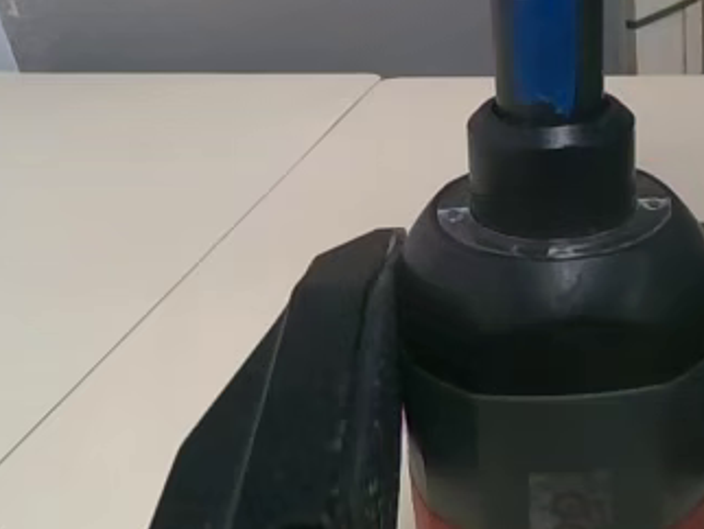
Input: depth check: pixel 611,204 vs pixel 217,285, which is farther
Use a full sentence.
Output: Looking at pixel 611,204 and pixel 217,285, the one further back is pixel 217,285.
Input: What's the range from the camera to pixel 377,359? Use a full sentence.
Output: Pixel 377,359 is at a depth of 2.8 in.
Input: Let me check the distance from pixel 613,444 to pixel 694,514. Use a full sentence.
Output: The direct distance between pixel 613,444 and pixel 694,514 works out to 0.6 in.
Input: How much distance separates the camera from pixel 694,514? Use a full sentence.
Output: The camera is separated from pixel 694,514 by 3.2 in.
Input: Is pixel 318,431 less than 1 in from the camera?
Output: No
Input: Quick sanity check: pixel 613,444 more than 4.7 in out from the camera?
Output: No
